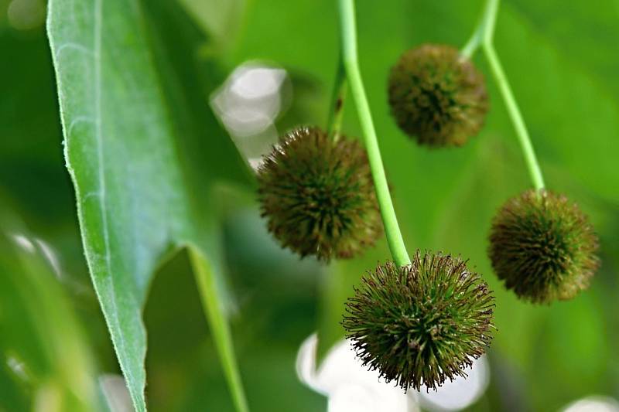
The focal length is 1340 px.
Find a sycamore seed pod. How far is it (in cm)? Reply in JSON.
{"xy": [421, 320], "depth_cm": 22.5}
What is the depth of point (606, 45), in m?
0.34
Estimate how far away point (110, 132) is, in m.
0.26
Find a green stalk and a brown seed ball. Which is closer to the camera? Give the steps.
Green stalk: pixel (217, 326), depth ≈ 28.8 cm
Brown seed ball: pixel (319, 195), depth ≈ 25.8 cm
Compare the depths: 25.8 < 28.8
Closer: brown seed ball
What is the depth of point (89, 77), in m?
0.26
